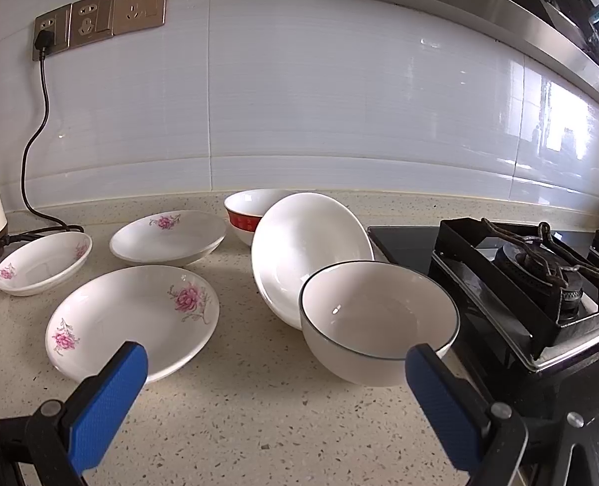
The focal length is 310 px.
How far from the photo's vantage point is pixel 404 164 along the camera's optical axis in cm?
53.1

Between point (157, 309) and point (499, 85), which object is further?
point (499, 85)

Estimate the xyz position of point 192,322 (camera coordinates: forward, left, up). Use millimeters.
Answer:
(248, 91, -68)

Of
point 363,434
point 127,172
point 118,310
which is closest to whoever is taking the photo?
point 363,434

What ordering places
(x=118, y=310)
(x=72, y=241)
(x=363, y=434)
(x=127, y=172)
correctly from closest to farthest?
(x=363, y=434) → (x=118, y=310) → (x=72, y=241) → (x=127, y=172)

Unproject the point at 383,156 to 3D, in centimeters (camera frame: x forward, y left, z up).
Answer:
(51.9, -15.0, 15.3)

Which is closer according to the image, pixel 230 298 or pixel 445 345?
pixel 445 345

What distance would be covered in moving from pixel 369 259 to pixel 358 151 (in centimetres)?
29.1

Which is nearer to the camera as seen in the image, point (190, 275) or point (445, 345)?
point (445, 345)

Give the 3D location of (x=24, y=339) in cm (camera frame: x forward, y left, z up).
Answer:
(19.3, 25.9, -8.8)

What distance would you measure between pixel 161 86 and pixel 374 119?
35.5 centimetres

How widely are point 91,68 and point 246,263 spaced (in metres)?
0.428

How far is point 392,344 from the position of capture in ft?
0.712

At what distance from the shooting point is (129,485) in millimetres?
113

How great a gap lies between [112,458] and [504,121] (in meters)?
0.801

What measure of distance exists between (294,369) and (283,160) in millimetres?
358

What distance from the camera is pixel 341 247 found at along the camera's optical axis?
0.289m

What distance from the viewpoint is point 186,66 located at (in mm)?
406

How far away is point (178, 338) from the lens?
0.234 metres

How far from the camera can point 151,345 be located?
0.728 ft

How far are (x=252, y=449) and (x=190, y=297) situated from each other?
157 millimetres

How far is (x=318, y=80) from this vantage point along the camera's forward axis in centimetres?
45.2

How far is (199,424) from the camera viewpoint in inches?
6.47
